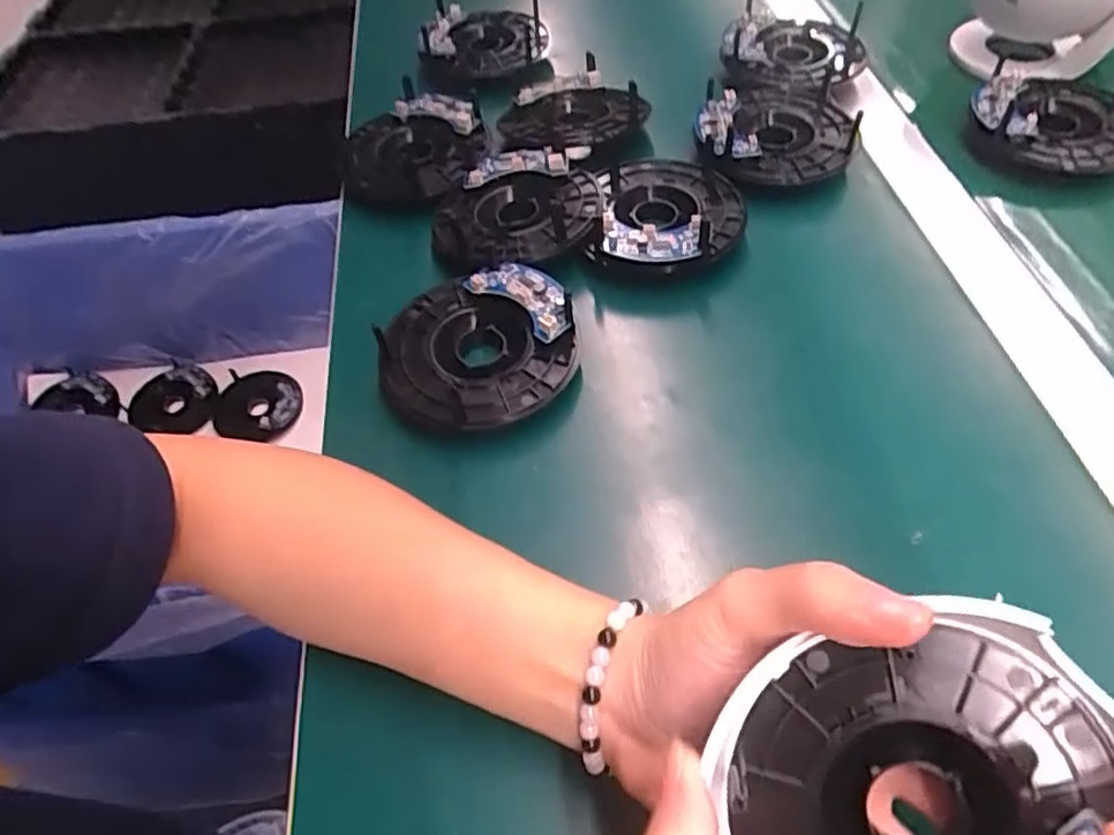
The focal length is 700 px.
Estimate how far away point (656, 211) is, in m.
0.40
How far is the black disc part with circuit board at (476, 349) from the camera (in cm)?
35.9
